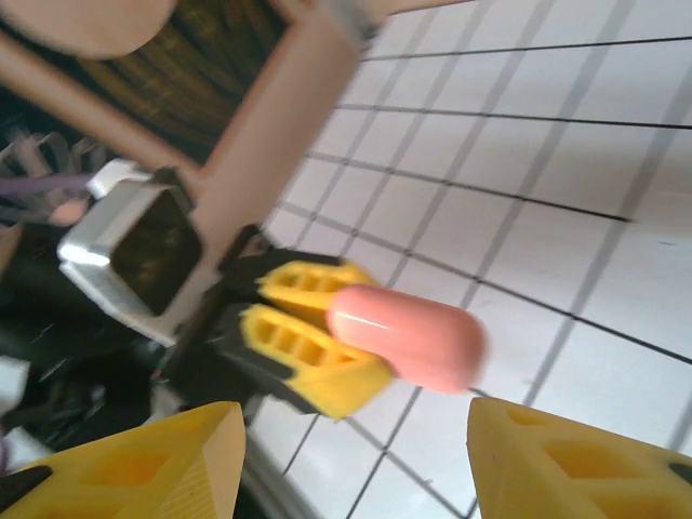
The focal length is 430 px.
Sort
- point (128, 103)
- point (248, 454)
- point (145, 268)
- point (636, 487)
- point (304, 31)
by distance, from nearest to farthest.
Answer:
point (636, 487), point (145, 268), point (248, 454), point (128, 103), point (304, 31)

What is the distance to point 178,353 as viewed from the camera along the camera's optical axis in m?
0.18

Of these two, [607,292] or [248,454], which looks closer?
[607,292]

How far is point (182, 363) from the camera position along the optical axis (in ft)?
0.60

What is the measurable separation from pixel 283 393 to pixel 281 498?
1.238ft

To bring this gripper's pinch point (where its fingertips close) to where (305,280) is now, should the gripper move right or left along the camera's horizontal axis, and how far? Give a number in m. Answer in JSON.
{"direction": "left", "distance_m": 0.020}

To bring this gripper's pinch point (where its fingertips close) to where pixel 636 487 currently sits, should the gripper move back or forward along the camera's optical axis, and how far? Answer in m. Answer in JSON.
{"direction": "back", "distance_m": 0.036}

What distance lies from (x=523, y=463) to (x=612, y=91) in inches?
19.59

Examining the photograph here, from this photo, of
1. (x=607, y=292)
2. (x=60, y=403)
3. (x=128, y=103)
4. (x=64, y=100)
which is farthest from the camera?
(x=128, y=103)

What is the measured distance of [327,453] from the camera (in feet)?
1.55

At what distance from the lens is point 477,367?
0.487 ft

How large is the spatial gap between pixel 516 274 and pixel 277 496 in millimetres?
363

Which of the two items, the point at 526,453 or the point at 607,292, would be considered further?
the point at 607,292

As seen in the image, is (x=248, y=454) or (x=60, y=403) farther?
(x=248, y=454)

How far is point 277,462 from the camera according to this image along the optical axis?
1.680 ft

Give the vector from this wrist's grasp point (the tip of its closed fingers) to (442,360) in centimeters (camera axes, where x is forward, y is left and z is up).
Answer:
(5.4, -3.1, 0.1)

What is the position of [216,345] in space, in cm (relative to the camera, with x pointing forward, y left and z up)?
(18.2, 5.5, -3.5)

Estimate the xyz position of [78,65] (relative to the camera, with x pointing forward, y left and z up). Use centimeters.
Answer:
(57.5, 36.3, 27.0)

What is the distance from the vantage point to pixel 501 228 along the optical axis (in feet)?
1.50

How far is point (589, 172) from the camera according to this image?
420 millimetres

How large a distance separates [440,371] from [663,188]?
35.0 cm

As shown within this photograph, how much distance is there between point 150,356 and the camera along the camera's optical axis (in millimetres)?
248

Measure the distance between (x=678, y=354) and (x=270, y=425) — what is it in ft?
1.43

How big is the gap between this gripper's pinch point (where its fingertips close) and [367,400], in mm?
81

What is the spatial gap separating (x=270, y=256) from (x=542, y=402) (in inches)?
11.24

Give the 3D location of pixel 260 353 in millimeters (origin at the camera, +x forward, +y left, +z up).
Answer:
(171, 34, -36)

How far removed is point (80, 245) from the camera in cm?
14.6
